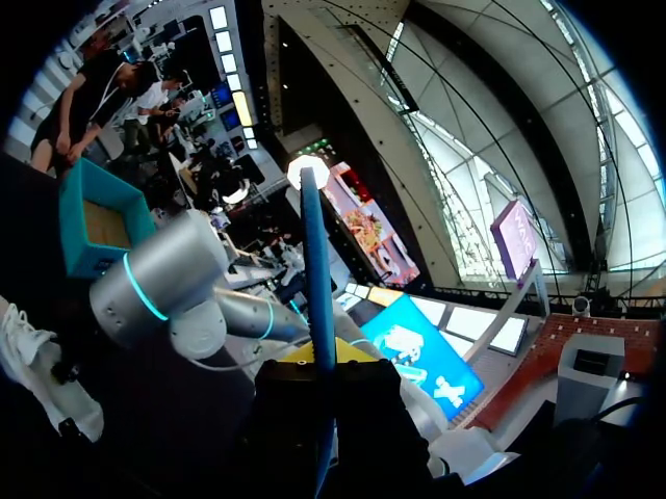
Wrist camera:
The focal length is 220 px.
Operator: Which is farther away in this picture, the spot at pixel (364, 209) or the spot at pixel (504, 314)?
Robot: the spot at pixel (364, 209)
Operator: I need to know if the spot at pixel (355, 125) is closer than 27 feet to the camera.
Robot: yes
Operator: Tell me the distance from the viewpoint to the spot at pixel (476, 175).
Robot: 12.6 feet
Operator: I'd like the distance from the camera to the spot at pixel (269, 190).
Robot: 19.7 feet
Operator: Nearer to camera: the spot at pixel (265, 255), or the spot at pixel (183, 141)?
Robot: the spot at pixel (183, 141)
